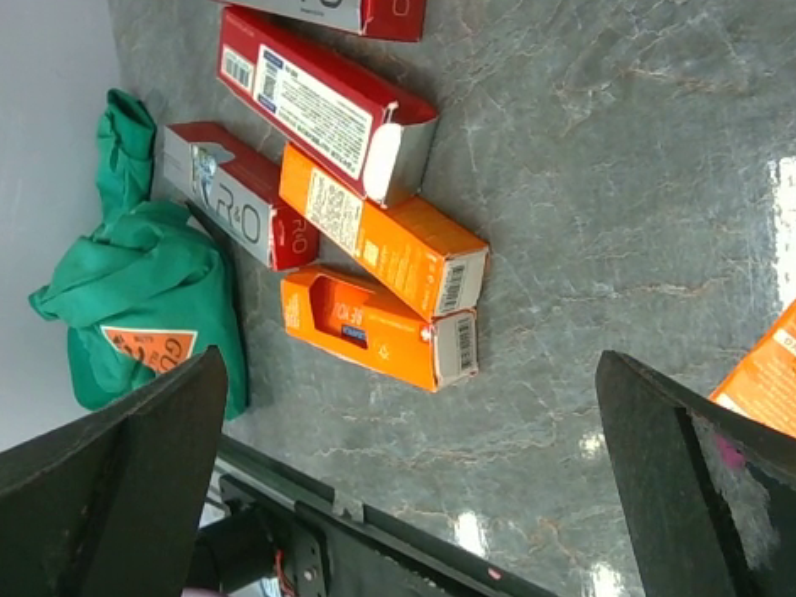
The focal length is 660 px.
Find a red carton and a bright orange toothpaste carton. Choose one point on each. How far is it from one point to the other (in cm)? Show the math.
Red carton: at (352, 120), depth ~ 34.9 cm
Bright orange toothpaste carton: at (409, 246), depth ~ 33.7 cm
Gap across the image ~ 7.3 cm
Depth gap = 34.9 - 33.7 = 1.2 cm
Straight-line distance = sqrt(gap across the image**2 + depth gap**2) = sqrt(7.3**2 + 1.2**2) = 7.4 cm
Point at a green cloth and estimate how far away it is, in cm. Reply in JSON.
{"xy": [142, 284], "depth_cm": 54.3}
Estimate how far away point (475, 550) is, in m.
0.391
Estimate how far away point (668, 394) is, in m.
0.111
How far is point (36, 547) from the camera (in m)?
0.075
